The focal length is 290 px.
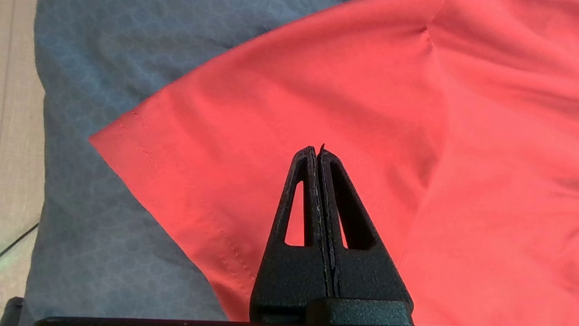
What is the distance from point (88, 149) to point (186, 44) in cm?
6.8

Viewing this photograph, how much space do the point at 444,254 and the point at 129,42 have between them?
212mm

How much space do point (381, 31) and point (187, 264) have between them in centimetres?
15.5

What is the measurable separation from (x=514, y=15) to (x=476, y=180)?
0.106 meters

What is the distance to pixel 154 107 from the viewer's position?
0.458 feet

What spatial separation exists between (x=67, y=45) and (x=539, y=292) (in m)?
0.335

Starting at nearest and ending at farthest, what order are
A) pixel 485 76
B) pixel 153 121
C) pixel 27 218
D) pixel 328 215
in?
pixel 328 215 → pixel 153 121 → pixel 485 76 → pixel 27 218

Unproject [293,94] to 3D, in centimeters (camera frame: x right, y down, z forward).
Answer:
(0.2, -3.6, 14.9)

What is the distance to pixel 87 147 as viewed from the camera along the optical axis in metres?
0.140

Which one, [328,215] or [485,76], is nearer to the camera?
[328,215]

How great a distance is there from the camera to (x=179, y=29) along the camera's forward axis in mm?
137

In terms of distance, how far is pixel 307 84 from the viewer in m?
0.149

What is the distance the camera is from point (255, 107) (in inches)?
5.77

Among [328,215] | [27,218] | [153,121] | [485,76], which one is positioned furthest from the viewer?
[27,218]

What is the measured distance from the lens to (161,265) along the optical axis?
145 mm

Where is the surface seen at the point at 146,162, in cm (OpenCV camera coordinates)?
(-6.8, -0.2, 14.2)

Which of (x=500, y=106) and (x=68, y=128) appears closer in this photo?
(x=68, y=128)

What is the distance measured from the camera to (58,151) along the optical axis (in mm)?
145

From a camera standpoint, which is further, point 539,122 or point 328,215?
point 539,122

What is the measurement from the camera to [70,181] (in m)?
0.144

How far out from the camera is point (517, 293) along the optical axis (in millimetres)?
209

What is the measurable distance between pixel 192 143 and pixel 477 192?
0.173 m

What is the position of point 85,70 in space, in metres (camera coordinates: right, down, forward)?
(-0.097, -0.046, 0.139)
